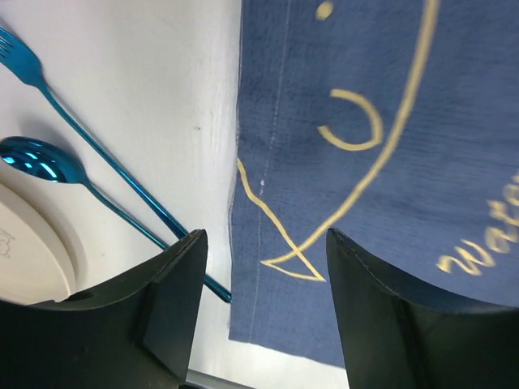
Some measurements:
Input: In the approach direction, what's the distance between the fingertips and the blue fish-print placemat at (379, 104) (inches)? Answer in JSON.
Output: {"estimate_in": 2.3}
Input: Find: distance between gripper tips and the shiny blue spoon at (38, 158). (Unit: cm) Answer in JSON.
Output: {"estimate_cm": 17.4}
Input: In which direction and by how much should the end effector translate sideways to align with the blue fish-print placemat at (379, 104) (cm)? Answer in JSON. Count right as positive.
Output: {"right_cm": 5.7}
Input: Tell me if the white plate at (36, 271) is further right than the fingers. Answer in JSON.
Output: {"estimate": false}
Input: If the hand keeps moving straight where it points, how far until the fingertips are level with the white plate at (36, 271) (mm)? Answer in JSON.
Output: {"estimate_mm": 66}
